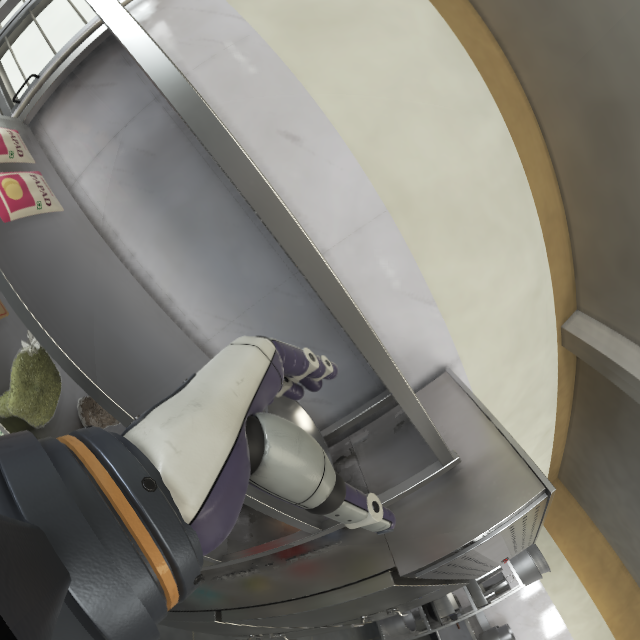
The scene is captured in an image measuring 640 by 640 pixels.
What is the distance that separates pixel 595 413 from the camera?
195.1 centimetres

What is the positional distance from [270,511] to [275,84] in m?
1.004

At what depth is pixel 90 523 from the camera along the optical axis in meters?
0.033

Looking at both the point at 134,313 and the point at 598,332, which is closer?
the point at 134,313

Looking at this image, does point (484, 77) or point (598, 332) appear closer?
point (484, 77)

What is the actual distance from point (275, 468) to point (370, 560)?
2.572 feet

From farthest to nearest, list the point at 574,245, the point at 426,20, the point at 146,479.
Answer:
the point at 574,245 → the point at 426,20 → the point at 146,479

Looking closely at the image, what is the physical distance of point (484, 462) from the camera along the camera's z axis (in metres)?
0.618

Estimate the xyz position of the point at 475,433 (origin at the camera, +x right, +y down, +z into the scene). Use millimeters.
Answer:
(447, 326, 700)

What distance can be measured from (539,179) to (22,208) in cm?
219.8

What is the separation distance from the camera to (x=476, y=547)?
1.580 ft

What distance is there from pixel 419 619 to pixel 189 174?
4356 millimetres

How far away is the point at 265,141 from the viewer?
581 millimetres

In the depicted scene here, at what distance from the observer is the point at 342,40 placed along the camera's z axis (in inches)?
19.18

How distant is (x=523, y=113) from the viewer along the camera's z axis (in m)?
1.046

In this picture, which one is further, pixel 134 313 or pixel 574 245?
pixel 574 245

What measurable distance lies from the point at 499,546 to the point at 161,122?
154.7cm

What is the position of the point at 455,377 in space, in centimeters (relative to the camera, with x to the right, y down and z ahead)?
(45.9, 19.5, 88.8)

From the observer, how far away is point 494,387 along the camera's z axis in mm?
1084

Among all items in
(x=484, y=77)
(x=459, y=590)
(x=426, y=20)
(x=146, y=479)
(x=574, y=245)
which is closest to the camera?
(x=146, y=479)

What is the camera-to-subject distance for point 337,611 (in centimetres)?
57.9

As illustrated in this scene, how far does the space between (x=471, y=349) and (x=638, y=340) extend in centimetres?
168.8

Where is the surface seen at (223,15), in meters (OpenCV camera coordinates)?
(-0.244, -0.770, 0.401)
